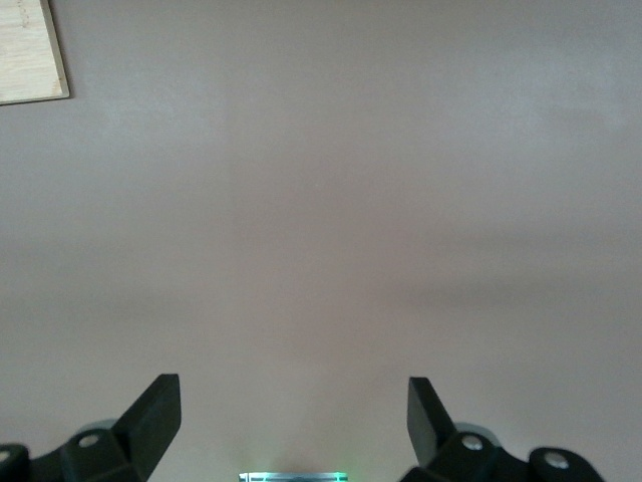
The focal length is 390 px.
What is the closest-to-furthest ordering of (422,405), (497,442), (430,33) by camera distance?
(422,405)
(430,33)
(497,442)

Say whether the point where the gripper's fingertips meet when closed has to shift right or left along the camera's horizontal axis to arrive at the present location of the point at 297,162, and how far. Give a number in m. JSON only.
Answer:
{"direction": "left", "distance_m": 0.028}

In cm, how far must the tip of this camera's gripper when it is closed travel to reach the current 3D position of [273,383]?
53.3

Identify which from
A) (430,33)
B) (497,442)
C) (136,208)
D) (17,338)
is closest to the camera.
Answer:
(430,33)

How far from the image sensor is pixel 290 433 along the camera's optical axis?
2.247 ft

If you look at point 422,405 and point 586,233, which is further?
point 586,233

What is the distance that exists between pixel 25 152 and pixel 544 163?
768 mm

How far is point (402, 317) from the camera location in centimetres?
63.1

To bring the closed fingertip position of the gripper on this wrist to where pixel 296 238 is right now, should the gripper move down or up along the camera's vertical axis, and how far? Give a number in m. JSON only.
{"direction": "up", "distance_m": 0.066}

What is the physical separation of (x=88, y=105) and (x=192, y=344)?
396 millimetres

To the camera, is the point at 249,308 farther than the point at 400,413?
No

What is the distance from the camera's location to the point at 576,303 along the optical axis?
2.051ft

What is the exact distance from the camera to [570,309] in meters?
0.628

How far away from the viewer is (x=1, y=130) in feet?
1.837

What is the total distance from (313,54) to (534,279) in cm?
48.1

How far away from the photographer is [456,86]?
0.546 metres

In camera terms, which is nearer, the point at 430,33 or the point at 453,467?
the point at 453,467

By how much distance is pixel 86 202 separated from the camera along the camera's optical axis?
586 mm

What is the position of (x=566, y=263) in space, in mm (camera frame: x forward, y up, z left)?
(609, -33, -384)

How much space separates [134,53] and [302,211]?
1.051 ft

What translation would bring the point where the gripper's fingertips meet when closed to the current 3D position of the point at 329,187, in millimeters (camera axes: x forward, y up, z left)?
(417, 142, -20)

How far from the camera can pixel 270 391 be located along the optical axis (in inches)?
26.14

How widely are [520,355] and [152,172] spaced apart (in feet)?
2.160

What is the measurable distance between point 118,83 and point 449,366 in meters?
0.672

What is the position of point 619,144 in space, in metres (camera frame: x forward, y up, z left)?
(0.565, 0.145, -0.435)

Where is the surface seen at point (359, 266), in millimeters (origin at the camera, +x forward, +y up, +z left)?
(610, -38, -56)

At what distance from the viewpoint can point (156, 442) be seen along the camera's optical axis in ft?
0.429
